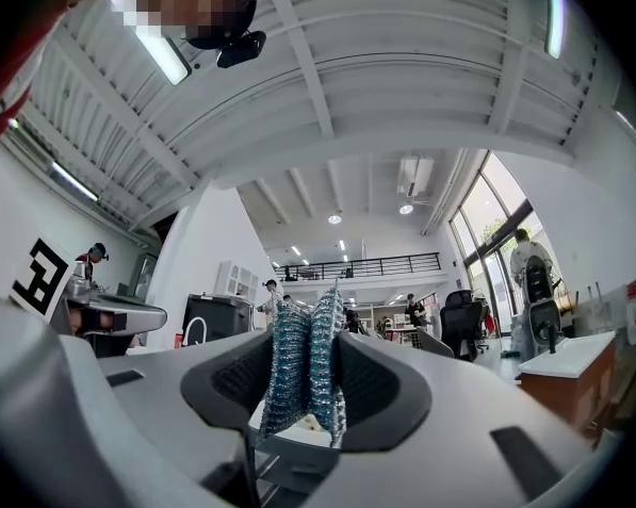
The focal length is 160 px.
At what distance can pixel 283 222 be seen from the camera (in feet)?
24.641

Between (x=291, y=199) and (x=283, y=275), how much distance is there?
3375mm

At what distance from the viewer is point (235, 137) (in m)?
1.383

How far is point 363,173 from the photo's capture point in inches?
196.24

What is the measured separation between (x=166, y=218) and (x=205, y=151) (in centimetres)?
165.1

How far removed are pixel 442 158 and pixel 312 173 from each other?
418.0 cm

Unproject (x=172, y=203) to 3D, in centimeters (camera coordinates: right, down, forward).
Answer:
(-219.2, -76.6, 183.7)

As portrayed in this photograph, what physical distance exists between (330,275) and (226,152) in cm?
576.0

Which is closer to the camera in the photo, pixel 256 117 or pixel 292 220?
pixel 256 117

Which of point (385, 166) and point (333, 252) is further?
point (333, 252)

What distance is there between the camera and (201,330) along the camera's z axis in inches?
44.46

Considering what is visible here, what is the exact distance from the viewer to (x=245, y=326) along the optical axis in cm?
138.1

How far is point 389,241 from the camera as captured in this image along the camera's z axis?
6437 mm

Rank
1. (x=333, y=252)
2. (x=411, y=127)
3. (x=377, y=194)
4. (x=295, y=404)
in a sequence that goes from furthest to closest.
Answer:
(x=333, y=252) > (x=377, y=194) > (x=411, y=127) > (x=295, y=404)

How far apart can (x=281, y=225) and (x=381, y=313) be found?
19.647ft

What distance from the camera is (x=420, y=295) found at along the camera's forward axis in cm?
618.1

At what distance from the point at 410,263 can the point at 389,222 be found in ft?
6.585

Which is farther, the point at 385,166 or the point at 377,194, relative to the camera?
the point at 377,194

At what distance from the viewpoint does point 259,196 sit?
595.1 centimetres

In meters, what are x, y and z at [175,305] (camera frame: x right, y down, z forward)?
(-1.244, 0.450, 1.075)

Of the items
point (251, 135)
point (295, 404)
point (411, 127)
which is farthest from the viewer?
point (251, 135)

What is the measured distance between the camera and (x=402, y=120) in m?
1.155

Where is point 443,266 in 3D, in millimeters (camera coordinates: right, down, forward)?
(4892, 489, 5387)
